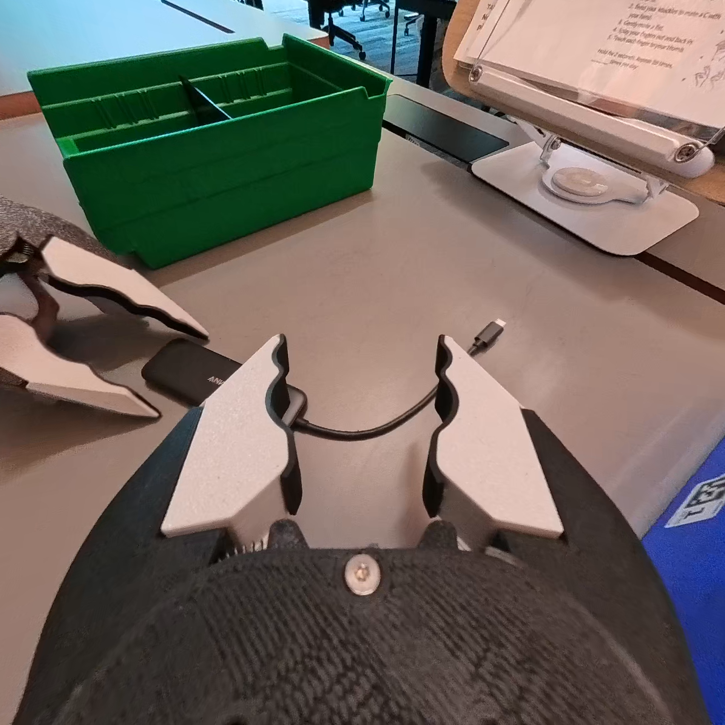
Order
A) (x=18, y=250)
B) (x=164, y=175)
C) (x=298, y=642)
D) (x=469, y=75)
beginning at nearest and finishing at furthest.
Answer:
(x=298, y=642)
(x=18, y=250)
(x=164, y=175)
(x=469, y=75)

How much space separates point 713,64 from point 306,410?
1.162 feet

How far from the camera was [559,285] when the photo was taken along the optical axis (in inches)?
11.21

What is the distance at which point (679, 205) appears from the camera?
0.35 m

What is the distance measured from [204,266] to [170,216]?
0.05m

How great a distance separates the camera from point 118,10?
802mm

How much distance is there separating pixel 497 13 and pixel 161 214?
1.147 feet

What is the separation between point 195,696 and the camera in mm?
38

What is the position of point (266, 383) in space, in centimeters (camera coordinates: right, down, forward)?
(-3.1, 0.7, 9.9)

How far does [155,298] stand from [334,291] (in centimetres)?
13.8

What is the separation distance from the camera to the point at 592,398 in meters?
0.22

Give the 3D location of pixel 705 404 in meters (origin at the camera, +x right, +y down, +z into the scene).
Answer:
(0.246, 0.030, 0.218)

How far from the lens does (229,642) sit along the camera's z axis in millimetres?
43

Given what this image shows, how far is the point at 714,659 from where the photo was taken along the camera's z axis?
0.08 meters

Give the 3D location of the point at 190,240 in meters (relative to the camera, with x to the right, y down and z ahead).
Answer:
(-0.163, -0.115, 0.288)

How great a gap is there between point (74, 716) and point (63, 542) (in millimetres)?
195

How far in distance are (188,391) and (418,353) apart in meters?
0.17

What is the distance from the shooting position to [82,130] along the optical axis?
32.9 centimetres

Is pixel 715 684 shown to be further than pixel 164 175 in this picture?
No

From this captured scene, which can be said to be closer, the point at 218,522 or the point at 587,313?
the point at 218,522

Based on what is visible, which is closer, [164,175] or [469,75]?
[164,175]

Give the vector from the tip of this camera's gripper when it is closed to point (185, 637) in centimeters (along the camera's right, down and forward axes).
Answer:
(-2.5, 5.3, -11.0)

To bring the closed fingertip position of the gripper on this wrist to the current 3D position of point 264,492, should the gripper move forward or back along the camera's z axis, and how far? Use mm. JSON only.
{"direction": "back", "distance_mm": 86}

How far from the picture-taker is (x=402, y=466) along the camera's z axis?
0.636 feet

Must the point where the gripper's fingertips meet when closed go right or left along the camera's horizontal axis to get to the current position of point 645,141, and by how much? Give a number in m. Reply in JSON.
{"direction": "right", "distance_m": 0.201}

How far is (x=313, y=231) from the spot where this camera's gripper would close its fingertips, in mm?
223

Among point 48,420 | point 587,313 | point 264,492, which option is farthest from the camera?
point 587,313
